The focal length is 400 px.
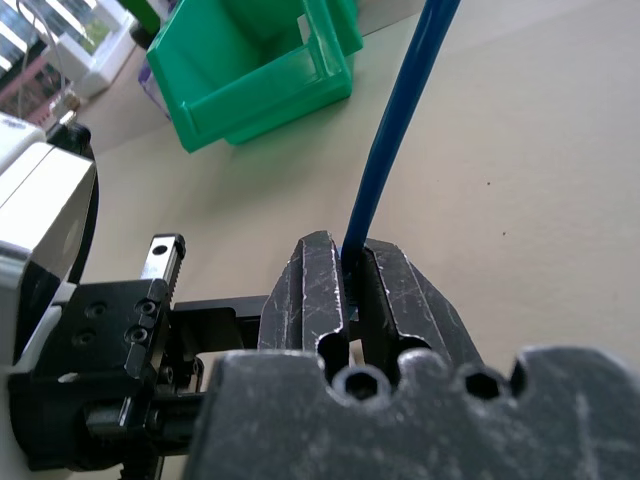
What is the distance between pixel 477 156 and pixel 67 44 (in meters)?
0.50

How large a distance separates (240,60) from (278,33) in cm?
4.4

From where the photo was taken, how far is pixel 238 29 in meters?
0.34

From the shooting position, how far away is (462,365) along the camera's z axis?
0.06 m

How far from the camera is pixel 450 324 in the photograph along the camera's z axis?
0.07 metres

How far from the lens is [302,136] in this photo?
248mm

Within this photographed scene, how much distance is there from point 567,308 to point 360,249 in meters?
0.07

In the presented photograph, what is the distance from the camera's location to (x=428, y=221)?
0.16 meters

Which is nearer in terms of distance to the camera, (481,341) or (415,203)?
(481,341)

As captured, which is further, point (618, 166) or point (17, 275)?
point (618, 166)

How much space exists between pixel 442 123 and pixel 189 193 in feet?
0.60

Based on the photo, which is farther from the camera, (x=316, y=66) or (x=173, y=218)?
(x=173, y=218)

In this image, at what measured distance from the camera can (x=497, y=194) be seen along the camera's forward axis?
15.4 cm

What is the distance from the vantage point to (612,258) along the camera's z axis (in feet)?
0.39

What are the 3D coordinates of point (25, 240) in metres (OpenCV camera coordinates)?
(-0.057, 0.000, 0.077)

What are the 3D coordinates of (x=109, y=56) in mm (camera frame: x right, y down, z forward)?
(-305, -272, 581)

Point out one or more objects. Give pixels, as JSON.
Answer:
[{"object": "blue cable", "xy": [395, 130]}]

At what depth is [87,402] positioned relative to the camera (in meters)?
0.10
